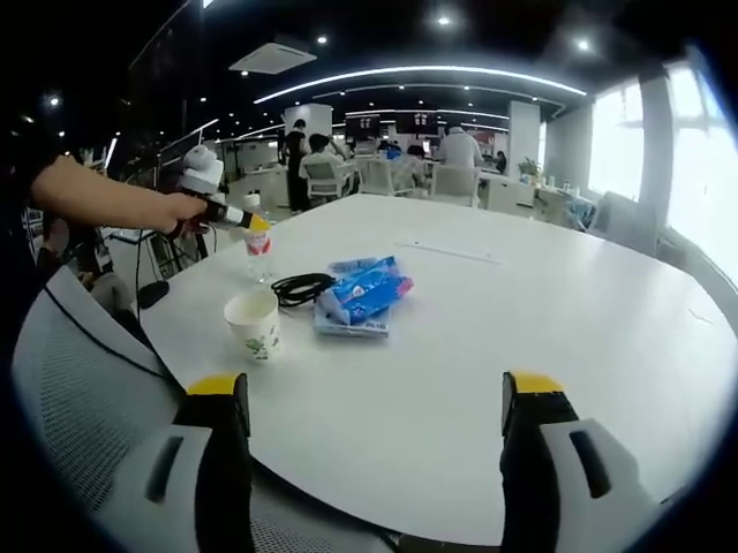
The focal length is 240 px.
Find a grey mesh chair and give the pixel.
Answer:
(69,391)

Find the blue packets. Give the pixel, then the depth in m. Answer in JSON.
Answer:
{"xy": [363, 295], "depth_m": 0.358}

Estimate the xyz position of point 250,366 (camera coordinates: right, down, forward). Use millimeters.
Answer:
(-162, 126, 274)

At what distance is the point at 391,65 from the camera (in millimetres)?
3211

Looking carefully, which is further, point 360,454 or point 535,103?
point 535,103

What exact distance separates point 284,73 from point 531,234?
17.377 ft

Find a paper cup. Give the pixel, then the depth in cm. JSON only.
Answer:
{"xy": [253, 324], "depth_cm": 24.3}

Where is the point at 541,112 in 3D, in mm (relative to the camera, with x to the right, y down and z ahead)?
(4013, -3817, 3807)

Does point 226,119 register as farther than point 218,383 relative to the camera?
Yes

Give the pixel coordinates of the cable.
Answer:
(296, 288)

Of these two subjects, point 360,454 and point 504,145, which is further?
point 504,145

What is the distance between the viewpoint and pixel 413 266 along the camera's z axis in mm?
525

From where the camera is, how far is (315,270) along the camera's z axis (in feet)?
1.690

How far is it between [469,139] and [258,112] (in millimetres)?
5507

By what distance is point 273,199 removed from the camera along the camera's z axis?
459.9 cm

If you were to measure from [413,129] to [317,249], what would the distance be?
3118 mm

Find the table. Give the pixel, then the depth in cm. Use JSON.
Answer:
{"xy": [519, 311], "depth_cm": 37.1}

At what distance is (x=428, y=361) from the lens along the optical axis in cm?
29.1

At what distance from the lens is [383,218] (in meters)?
0.868

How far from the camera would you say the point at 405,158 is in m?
2.531

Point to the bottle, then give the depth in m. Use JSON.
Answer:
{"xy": [258, 250], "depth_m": 0.438}

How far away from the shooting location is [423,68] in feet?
10.137

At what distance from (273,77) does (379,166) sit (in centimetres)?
372.4
